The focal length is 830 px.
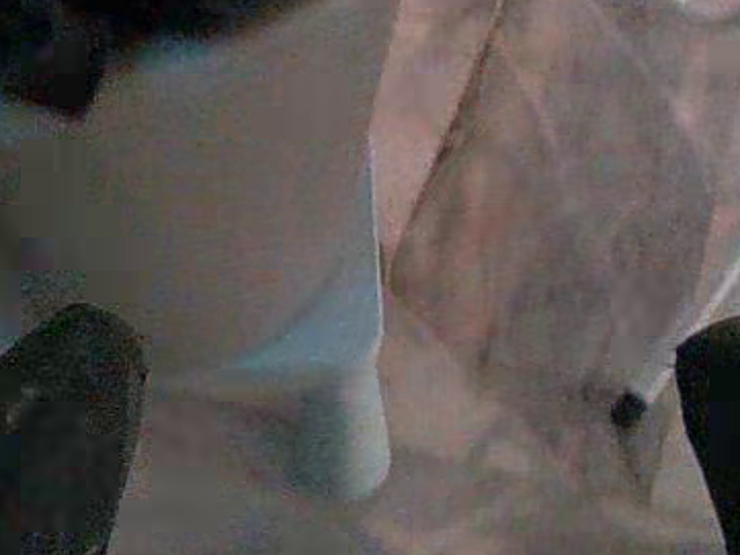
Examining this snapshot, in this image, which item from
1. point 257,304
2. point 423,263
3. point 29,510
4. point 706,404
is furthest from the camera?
point 423,263

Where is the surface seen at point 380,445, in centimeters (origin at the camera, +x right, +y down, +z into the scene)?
(0.8, 13.7, 67.3)

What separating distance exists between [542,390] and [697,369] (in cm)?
71.5

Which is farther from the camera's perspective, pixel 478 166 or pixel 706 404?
pixel 478 166

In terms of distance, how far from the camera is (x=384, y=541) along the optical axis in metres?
0.718

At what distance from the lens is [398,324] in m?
0.816

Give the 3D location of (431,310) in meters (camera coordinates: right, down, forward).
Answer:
(0.060, 0.033, 0.825)

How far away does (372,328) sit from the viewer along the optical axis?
509 mm

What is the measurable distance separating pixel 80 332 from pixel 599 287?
808 mm

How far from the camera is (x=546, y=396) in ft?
2.598

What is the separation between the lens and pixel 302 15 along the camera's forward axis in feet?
0.712

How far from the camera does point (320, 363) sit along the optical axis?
0.500 meters

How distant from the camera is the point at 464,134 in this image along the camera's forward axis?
36.33 inches

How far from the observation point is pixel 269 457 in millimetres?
744

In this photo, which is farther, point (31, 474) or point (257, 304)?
point (257, 304)

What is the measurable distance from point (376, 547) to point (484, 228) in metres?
0.345

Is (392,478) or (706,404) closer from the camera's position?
(706,404)

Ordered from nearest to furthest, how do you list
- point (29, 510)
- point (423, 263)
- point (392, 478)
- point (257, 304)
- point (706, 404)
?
1. point (29, 510)
2. point (706, 404)
3. point (257, 304)
4. point (392, 478)
5. point (423, 263)

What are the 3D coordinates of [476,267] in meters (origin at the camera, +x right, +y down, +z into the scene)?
(0.108, -0.010, 0.850)

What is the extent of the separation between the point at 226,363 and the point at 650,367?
44.9 centimetres

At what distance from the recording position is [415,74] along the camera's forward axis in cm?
95.5

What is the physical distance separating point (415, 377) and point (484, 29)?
448 millimetres

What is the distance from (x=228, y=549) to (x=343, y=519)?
0.335ft
